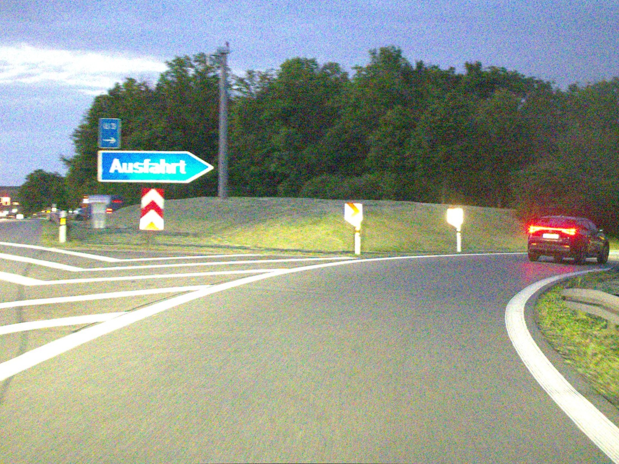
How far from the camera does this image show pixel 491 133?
240 ft

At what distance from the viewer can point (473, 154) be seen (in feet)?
238

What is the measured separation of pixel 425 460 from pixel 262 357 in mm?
4839

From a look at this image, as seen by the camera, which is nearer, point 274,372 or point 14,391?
point 14,391

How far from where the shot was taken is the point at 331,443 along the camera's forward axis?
8540mm

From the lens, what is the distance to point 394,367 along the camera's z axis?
12.6 m

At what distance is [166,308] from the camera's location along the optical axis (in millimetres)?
17462

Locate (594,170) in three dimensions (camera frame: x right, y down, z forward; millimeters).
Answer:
(15180, -3232, 70703)

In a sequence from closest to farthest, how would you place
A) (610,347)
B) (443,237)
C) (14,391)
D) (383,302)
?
(14,391) → (610,347) → (383,302) → (443,237)

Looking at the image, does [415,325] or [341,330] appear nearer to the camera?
[341,330]

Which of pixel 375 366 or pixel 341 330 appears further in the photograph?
pixel 341 330

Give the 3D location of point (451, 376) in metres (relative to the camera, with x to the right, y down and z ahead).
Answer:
(1.30, 1.32, 12.14)

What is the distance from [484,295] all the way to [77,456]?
57.2ft

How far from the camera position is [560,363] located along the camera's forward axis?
13705mm

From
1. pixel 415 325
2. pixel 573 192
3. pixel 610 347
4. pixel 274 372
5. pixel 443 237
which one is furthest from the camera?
pixel 573 192

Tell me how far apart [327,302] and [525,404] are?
9.50 m

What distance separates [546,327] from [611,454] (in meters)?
9.82

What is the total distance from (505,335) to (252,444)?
8.68 m

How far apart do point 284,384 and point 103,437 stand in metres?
3.07

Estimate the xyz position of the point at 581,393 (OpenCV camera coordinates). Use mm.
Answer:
(2329, 1373, 11408)

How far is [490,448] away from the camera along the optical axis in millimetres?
8642

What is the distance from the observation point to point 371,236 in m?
46.7

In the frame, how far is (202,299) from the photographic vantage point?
19.2 m
